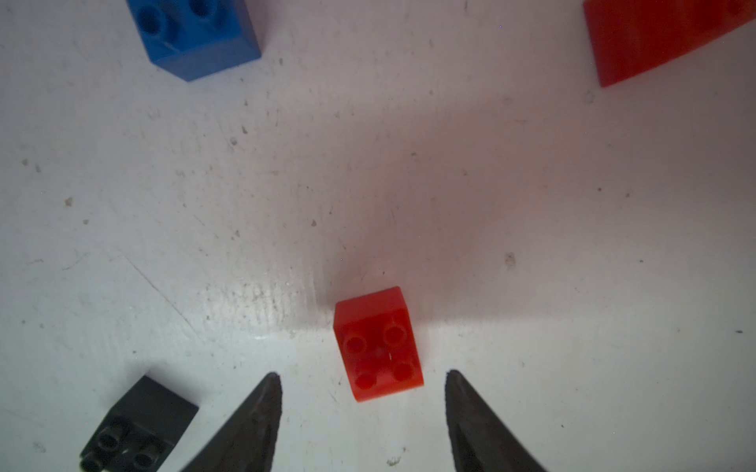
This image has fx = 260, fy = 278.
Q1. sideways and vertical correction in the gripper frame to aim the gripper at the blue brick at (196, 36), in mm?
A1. left 57 mm, then up 104 mm

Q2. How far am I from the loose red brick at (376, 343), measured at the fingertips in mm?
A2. roughly 17 mm

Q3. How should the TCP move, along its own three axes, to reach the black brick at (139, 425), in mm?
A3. left 102 mm, then down 36 mm, then forward 7 mm

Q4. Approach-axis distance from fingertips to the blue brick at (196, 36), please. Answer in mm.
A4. roughly 43 mm

